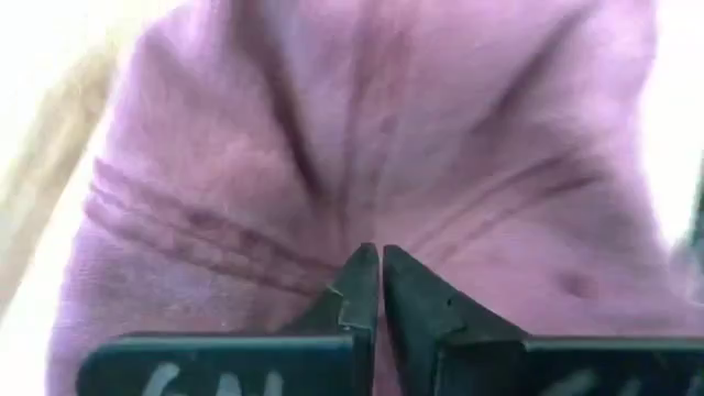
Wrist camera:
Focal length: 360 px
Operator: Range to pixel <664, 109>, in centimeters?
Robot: About 21.2 cm from the camera.
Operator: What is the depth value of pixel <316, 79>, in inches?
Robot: 4.9 in.
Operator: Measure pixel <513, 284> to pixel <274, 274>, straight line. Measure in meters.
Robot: roughly 0.105 m
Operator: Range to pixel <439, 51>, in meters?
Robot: I'd say 0.142 m.
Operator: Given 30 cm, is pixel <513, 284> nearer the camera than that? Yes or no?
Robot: yes
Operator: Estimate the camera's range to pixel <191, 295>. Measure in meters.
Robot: Somewhere near 0.110 m.
